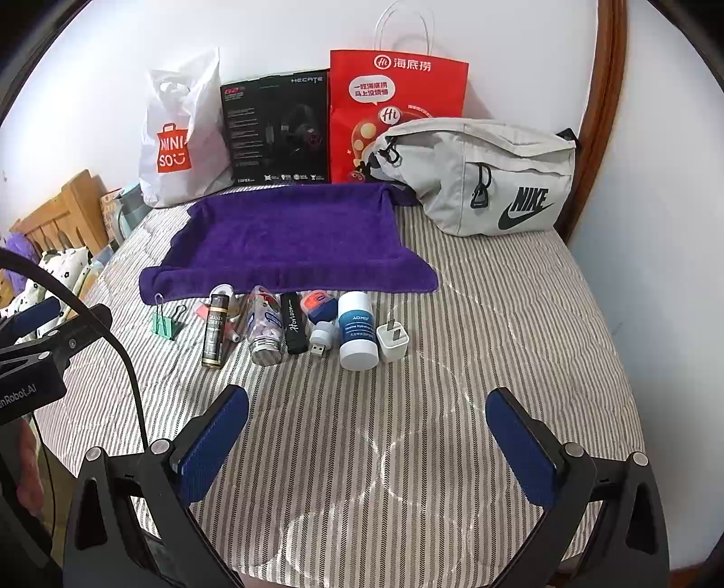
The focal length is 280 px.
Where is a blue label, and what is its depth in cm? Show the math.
Pixel: (355, 323)
Endpoints: (339, 328), (374, 325)
Apparent size = √((374 − 339)² + (328 − 325)²) = 35 px
Actual size ≈ 3.4 cm
Distance from the camera = focal length × actual size / apparent size = 280 × 3.4 / 35 = 27.2 cm
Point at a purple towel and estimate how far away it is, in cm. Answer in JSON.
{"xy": [333, 235], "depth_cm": 39.3}
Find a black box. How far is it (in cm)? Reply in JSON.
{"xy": [275, 117], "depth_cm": 40.0}
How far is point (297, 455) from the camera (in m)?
0.208
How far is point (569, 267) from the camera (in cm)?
38.7
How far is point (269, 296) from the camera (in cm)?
28.5
